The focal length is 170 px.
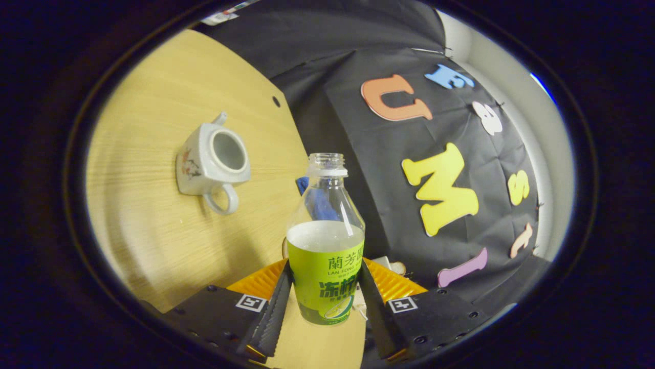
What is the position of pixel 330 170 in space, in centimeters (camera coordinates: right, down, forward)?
(0.1, -1.4, 11.4)

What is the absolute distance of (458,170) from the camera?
0.559m

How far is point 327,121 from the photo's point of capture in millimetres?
674

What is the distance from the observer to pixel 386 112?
642mm

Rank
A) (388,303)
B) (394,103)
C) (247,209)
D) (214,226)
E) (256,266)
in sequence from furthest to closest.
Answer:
(394,103)
(247,209)
(256,266)
(214,226)
(388,303)

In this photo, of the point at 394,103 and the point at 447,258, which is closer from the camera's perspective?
the point at 447,258

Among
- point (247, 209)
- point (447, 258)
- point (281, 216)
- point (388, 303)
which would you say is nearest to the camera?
point (388, 303)

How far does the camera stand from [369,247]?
60.2 centimetres

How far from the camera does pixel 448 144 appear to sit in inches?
22.84

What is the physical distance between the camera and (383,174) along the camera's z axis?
617mm

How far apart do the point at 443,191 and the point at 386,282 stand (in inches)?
25.40

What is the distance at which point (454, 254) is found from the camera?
0.509 meters

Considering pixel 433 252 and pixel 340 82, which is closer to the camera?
pixel 433 252

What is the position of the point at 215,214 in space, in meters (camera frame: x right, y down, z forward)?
(-0.143, 0.037, 0.169)

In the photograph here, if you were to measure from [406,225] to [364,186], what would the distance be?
244 mm

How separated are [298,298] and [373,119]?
73.4cm

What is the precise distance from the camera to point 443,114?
60.1 centimetres

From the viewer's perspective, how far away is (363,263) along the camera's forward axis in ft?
0.418

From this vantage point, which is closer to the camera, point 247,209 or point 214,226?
point 214,226

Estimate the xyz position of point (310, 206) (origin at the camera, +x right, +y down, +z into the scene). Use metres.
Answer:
(-0.013, 0.014, 0.114)

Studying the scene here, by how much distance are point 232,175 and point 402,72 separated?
104.9 cm

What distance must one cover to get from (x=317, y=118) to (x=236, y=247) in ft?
2.228

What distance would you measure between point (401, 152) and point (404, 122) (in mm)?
169
